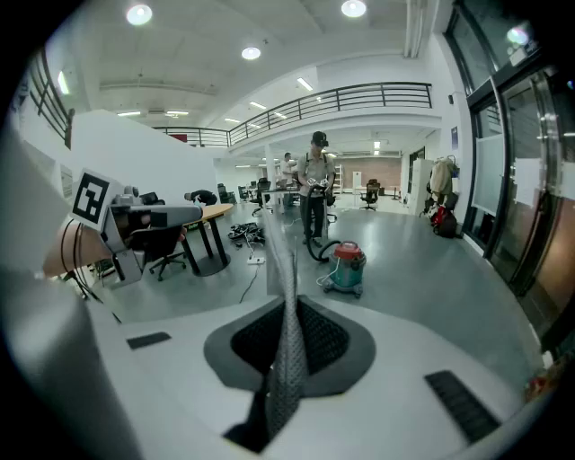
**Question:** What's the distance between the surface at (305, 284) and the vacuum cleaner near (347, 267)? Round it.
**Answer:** Approx. 0.5 m.

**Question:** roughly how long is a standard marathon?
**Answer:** about 42 kilometres

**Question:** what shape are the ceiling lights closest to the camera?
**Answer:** round

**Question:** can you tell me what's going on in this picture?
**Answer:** it's a wide fisheye view of a big open indoor space with a person standing near a vacuum cleaner, plus tables, office chairs, a railed upper level and glass doors on the right.

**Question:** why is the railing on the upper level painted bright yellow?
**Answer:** the railing is actually dark, not bright yellow.

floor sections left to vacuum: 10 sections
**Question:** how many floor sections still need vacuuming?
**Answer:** 10 sections

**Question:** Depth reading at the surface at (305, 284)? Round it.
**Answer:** Approx. 1.3 m.

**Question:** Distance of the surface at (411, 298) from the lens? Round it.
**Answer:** Approx. 0.9 m.

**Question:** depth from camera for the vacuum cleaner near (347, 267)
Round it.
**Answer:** Approx. 1.0 m.

